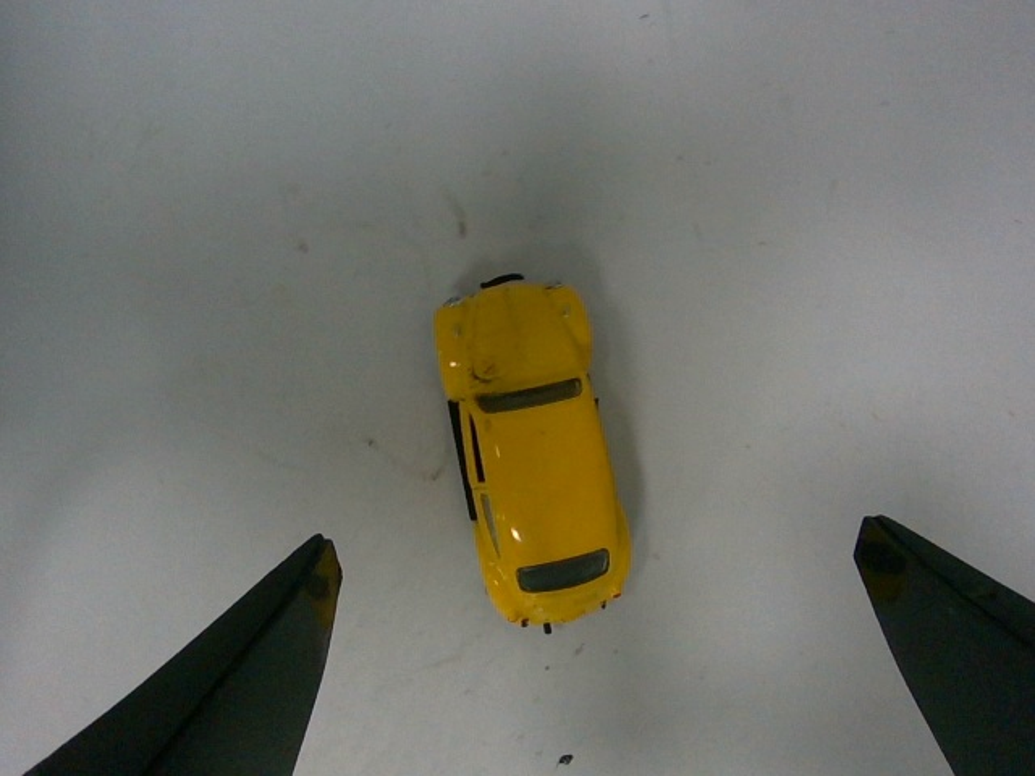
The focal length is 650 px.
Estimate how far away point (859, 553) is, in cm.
10.1
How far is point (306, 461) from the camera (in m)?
0.197
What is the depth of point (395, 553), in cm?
19.7
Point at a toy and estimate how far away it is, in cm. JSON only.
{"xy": [531, 471], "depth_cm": 16.7}
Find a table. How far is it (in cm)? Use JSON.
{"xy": [194, 243], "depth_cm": 20.0}
